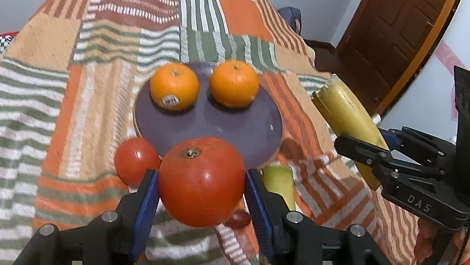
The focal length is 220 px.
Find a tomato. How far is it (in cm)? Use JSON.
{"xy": [201, 174], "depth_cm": 10.1}
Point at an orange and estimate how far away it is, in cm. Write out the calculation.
Pixel: (173, 86)
Endpoints: (149, 87), (198, 87)
Size in the image = 198 - 149 = 49 px
Physical size ≈ 6.0 cm
Distance from the camera = focal length × physical size / size in the image = 220 × 6.0 / 49 = 26.9 cm
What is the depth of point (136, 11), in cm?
38.5
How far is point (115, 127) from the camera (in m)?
0.237
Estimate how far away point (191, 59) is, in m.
0.373
